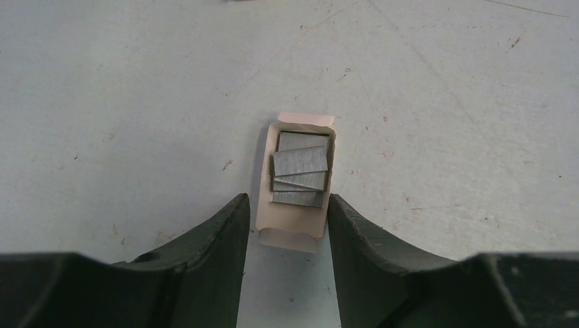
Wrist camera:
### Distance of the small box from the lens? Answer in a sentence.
The small box appears at a camera distance of 14.9 centimetres.

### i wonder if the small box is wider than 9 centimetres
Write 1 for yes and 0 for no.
0

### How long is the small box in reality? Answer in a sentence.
At full length, the small box measures close to 6.9 centimetres.

